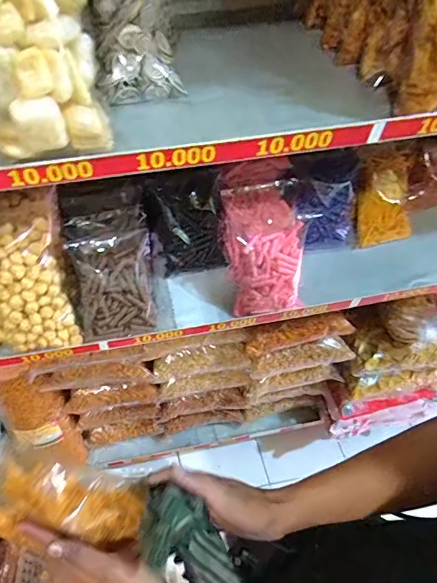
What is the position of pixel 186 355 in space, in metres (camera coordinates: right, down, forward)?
(-0.083, 0.163, 0.991)

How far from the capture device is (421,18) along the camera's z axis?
0.488 meters

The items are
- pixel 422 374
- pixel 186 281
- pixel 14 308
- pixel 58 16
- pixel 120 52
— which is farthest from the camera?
pixel 422 374

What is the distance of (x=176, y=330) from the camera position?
0.745 meters

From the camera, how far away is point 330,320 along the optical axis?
36.56 inches

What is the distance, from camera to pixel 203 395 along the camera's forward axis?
1165 mm

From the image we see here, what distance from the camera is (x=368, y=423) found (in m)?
1.268

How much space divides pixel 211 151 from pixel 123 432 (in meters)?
0.977

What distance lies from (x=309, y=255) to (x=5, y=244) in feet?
1.893

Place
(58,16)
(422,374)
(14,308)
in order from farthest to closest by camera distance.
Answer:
1. (422,374)
2. (14,308)
3. (58,16)

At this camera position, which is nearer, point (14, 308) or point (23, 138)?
point (23, 138)

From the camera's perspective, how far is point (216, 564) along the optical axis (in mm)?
422

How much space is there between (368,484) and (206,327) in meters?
0.404

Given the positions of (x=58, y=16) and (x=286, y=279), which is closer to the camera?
(x=58, y=16)

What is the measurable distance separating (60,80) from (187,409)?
96.6 centimetres

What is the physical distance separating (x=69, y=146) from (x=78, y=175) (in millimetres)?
34

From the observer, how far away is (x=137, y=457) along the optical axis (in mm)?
1295

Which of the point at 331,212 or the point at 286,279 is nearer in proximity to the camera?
the point at 286,279

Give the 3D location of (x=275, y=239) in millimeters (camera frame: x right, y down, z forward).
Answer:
(91, -80, 731)

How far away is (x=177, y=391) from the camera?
43.24 inches

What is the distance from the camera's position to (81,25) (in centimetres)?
41.1

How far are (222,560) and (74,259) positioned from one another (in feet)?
1.593

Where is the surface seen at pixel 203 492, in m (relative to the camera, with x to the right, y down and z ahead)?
(-0.016, 0.193, 0.376)
